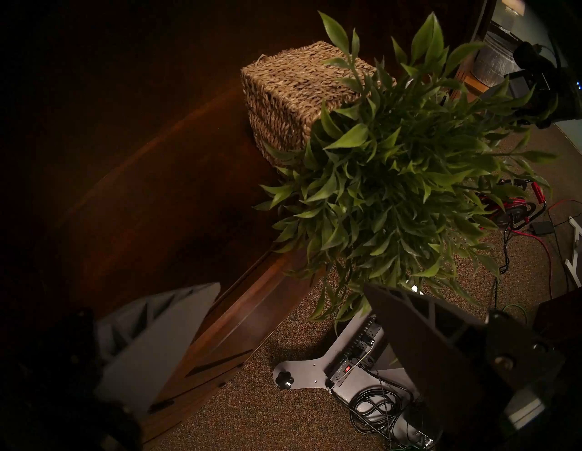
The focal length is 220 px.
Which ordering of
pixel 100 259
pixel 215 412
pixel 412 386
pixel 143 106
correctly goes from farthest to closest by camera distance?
pixel 215 412, pixel 412 386, pixel 143 106, pixel 100 259

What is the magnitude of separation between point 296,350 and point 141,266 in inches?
31.55

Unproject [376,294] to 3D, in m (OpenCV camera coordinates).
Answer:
(0.040, 0.032, 0.100)

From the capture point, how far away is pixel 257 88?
20.9 centimetres

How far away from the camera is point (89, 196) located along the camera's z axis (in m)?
0.301

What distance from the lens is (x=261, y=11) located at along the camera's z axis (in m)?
0.320

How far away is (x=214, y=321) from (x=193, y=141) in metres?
0.275

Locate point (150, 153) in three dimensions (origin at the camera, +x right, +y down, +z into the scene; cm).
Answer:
(-22.7, -11.8, 33.2)

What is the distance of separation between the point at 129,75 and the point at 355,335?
961 millimetres

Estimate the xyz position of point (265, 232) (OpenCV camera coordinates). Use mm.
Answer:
(-30, 8, 269)

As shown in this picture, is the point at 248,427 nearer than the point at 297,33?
No

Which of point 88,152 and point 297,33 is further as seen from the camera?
point 297,33

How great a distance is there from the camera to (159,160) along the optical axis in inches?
12.78

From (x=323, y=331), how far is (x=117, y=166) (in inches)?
35.45

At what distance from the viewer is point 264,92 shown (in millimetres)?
202

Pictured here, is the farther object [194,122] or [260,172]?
[194,122]

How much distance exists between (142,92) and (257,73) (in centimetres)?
20.1

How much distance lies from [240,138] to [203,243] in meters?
0.177

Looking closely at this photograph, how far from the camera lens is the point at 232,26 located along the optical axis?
1.006ft

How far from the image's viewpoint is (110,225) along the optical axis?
278 mm

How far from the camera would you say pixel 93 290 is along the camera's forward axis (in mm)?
239

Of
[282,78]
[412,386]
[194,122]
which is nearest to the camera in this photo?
[282,78]

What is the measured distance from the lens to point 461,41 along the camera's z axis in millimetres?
357
